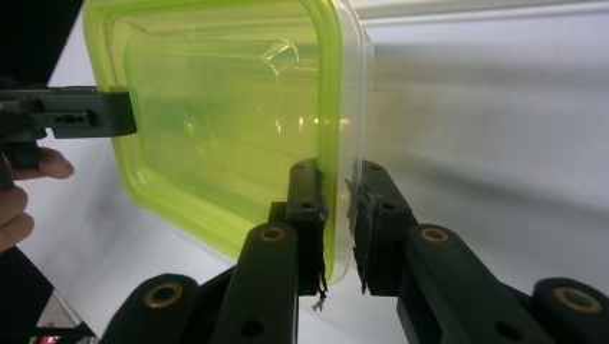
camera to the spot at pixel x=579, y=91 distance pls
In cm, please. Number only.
12.0
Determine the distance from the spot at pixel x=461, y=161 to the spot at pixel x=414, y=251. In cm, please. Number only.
8.6
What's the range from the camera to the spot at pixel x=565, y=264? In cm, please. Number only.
11.0
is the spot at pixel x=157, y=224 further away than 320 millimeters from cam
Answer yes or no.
no
